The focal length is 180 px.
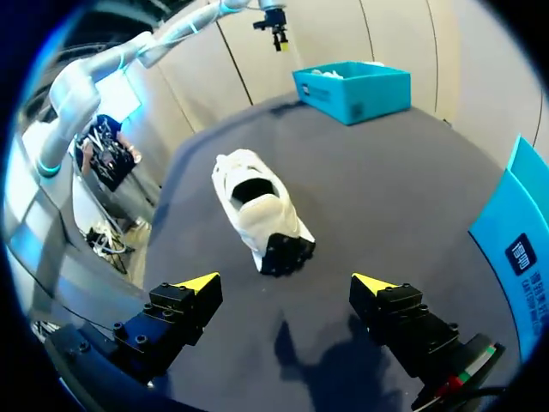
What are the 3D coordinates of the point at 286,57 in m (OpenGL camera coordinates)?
(0.005, 1.473, -1.275)

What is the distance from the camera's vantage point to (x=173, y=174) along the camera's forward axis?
1.939 ft

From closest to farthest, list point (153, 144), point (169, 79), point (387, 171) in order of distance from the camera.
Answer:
point (387, 171)
point (169, 79)
point (153, 144)

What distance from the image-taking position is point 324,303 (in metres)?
0.210

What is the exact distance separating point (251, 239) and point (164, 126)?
2.161 metres

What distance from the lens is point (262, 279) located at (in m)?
0.255

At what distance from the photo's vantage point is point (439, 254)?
19.1cm

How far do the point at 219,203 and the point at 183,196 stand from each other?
16.3 centimetres

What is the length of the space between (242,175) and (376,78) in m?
0.462

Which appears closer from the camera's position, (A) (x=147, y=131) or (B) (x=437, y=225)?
(B) (x=437, y=225)

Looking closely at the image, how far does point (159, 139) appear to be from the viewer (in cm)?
162.3

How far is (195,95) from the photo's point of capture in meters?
1.388

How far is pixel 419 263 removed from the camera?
0.198 meters

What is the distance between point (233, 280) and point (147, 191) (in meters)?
1.578

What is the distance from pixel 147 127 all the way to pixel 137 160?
2.223 feet

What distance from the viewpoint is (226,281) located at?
0.267 metres

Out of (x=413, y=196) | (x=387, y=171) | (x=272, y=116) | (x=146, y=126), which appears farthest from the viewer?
(x=146, y=126)

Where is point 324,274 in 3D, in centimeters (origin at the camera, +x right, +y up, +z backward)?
(5.3, -8.7, -23.6)

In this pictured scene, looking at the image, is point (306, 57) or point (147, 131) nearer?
point (306, 57)

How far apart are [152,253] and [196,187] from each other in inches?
8.78

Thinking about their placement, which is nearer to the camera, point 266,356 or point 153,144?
point 266,356

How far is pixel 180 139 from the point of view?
1.756 m

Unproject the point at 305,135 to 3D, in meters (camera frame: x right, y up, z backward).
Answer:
(0.054, 0.213, -0.474)
